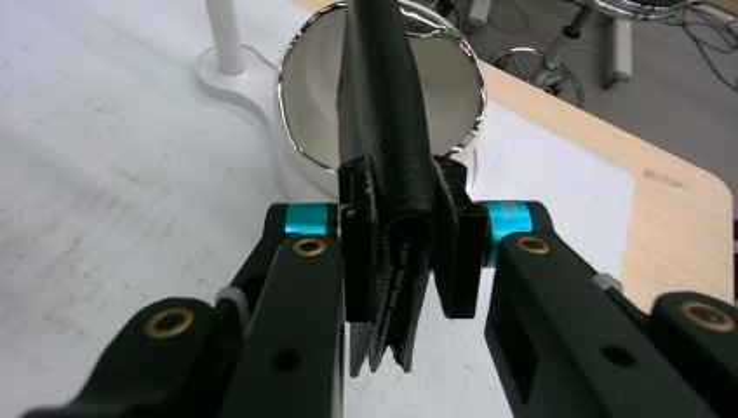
Q1. farther from camera: point (449, 335) than point (444, 211)? Return JSON.
A1. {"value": true}

Q2. Point (430, 237) vs point (305, 283), which is nearer the lens? Return JSON.
A2. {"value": "point (305, 283)"}

Q3. Estimate the camera's range to point (514, 67). Use m. Return JSON.
A3. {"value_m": 1.338}

Q4. What distance separates point (547, 58) from the camera? Use m. Return JSON.
A4. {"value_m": 1.093}

Q5. I'm wondering how far point (77, 40) is from point (547, 58). Use m. Return JSON.
A5. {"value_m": 1.126}

